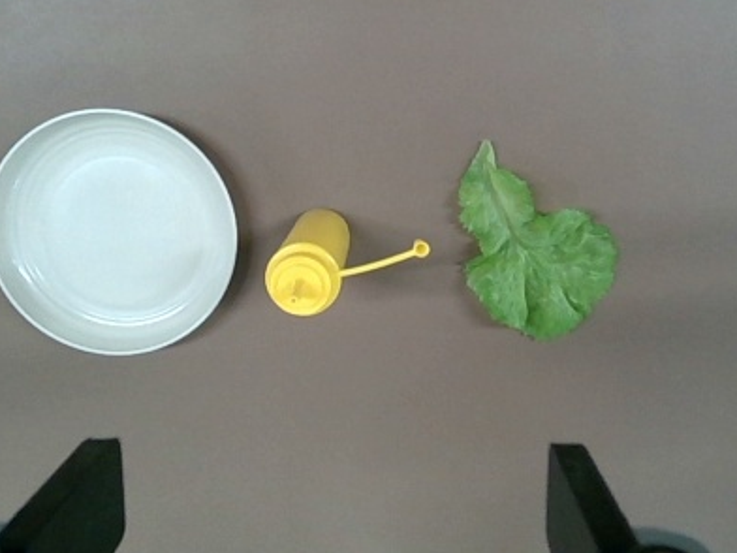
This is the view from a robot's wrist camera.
The Euclidean distance from the gripper fingertips to the leaf located at column 542, row 269 is 445 millimetres.
From the fingertips, the distance to the yellow bottle located at column 303, row 277 comes to 288 millimetres.
